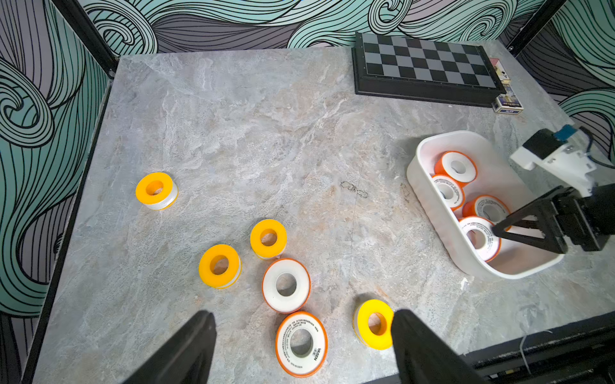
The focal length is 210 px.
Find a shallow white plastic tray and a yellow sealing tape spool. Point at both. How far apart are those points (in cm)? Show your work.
Shallow white plastic tray: at (520, 260), depth ≈ 35.1 cm
Yellow sealing tape spool: at (221, 251), depth ≈ 33.7 cm
Offset in the image plane ≈ 48.4 cm
Depth offset = 35.1 - 33.7 = 1.4 cm
Total distance = √(offset in the image plane² + depth offset²) = √(48.4² + 1.4²) = 48.4 cm
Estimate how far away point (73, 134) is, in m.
0.419
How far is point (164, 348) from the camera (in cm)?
7.0
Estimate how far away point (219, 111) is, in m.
0.492
